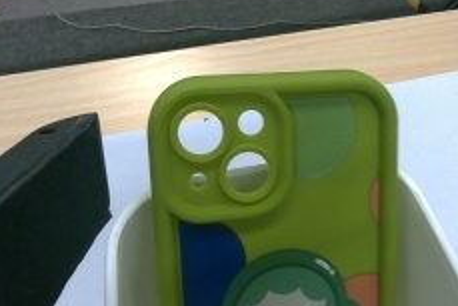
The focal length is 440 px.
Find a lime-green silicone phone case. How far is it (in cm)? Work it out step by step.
Position in the image: (275, 143)
Endpoints: (154, 203), (394, 203)
Span in the image = 394 − 154 = 240 px
True span ≈ 7.4 cm
Depth = focal length × true span ÷ span in the image = 440 × 7.4 ÷ 240 = 13.6 cm
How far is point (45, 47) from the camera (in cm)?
131.4
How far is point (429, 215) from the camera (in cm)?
13.5
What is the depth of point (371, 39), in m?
0.397
